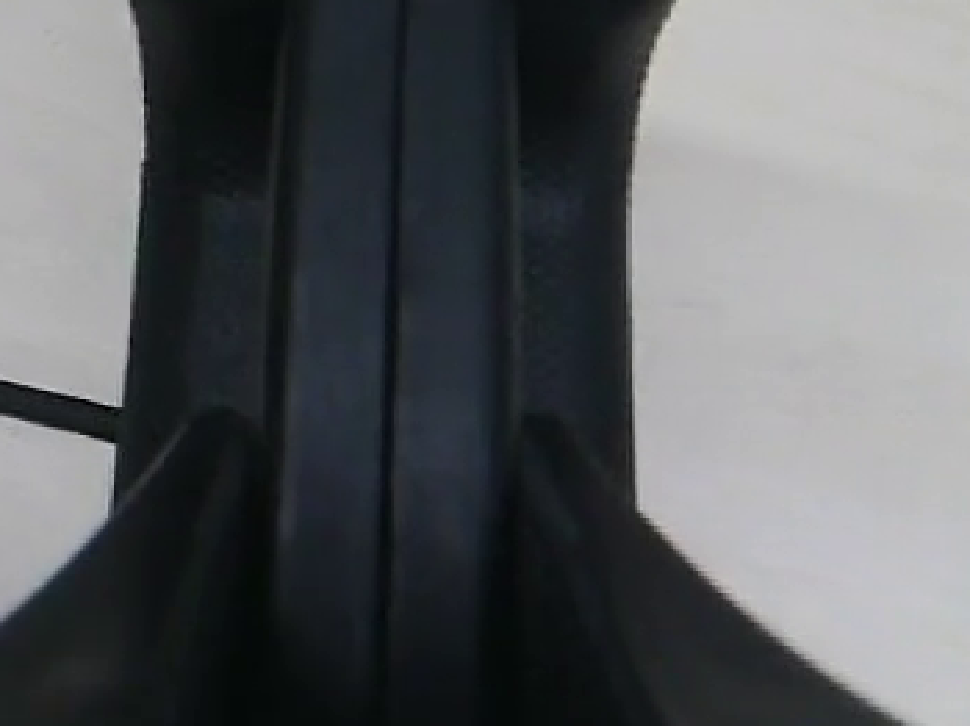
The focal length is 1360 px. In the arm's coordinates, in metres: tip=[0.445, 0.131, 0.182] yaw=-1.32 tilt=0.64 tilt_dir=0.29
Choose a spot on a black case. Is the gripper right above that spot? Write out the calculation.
Black case: pixel (400, 1)
Spot straight below the gripper: (355, 579)
Error right in the picture ≈ 0.003 m
Error up in the picture ≈ 0.048 m
Picture right, in the arm's axes = (cos(yaw), sin(yaw)) = (cos(-1.32), sin(-1.32)) = (0.248, -0.969)
Picture up, in the arm's axes = (-sin(yaw), cos(yaw)) = (0.969, 0.248)
Move = error right · picture right + error up · picture up = 0.003 · (0.248, -0.969) + 0.048 · (0.969, 0.248) = (0.047, 0.009) m
New position = tip + move = (0.445, 0.131) + (0.047, 0.009) = (0.492, 0.140) m
Length of the move = √(0.047² + 0.009²) = 0.048 m
Lined up (within 0.02 m)? 0.048 ≥ 0.02, so no
